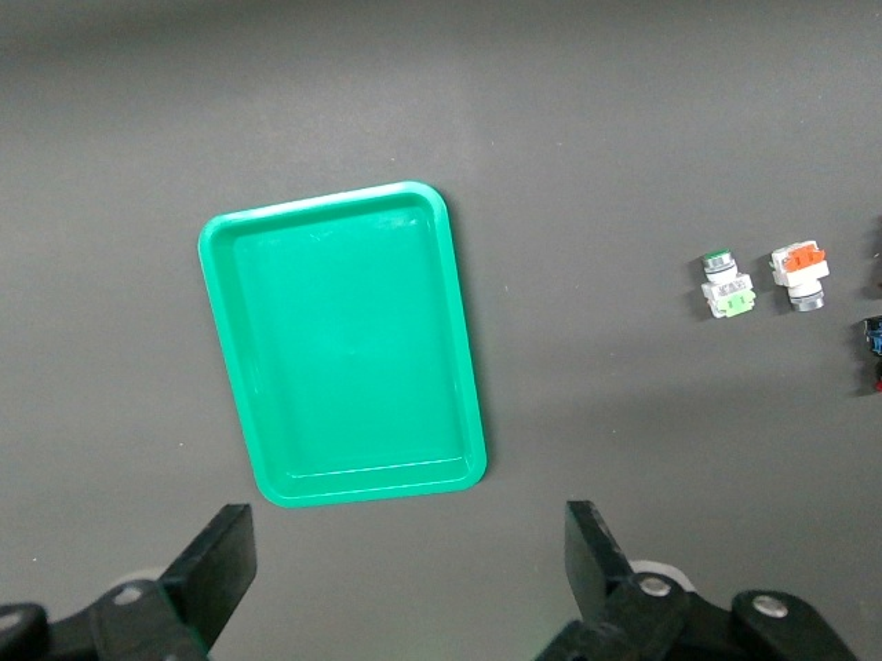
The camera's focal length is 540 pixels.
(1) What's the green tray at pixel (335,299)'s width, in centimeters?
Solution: 26.2 cm.
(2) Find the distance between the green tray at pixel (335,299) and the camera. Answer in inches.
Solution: 22.7 in.
